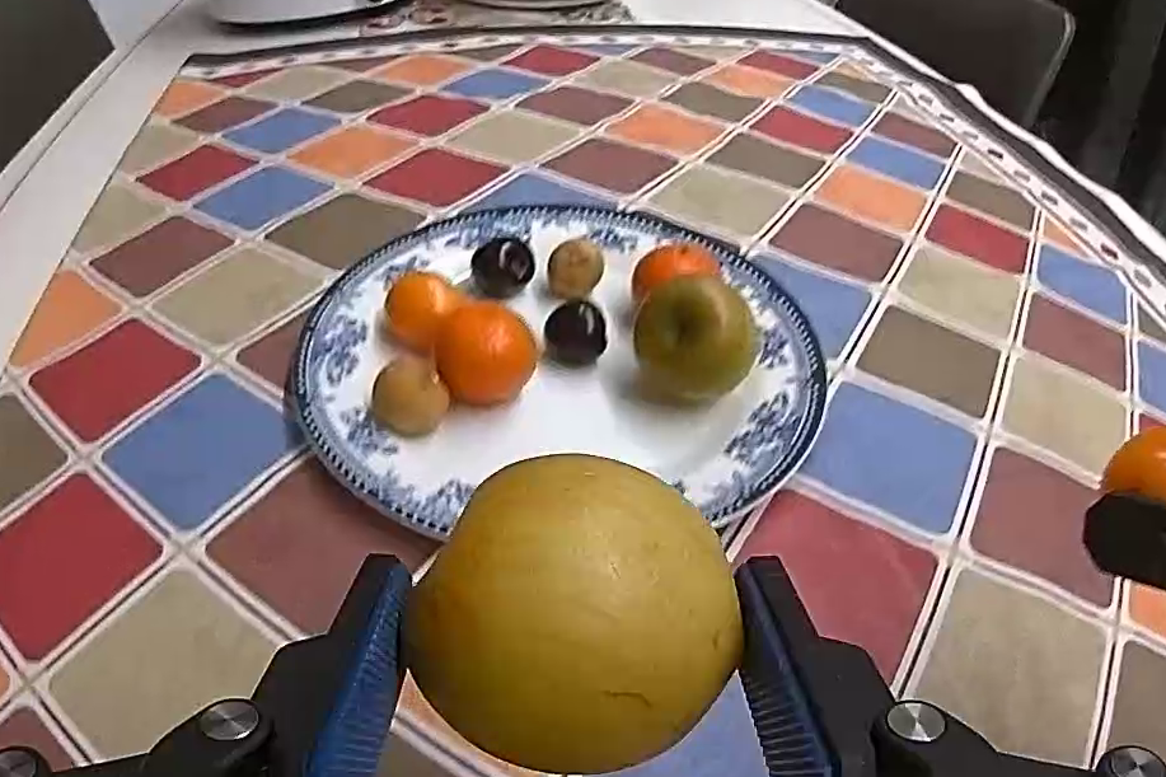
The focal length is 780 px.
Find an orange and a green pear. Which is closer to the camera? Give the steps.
Orange: pixel (1164, 468), depth ≈ 14.0 cm
Green pear: pixel (692, 337), depth ≈ 28.6 cm
Compare the depths: 14.0 < 28.6
Answer: orange
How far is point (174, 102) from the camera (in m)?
0.570
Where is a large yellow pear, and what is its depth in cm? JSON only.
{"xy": [577, 612], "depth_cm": 9.2}
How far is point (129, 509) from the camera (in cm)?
25.8
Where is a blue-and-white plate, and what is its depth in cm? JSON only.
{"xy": [581, 431], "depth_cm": 29.8}
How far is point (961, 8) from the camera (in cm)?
74.9
